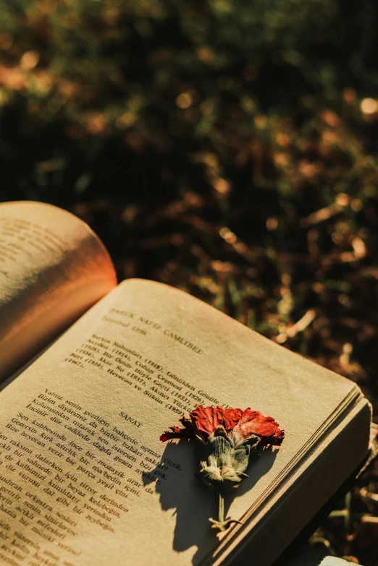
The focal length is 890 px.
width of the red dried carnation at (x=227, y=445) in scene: 5.0 centimeters.
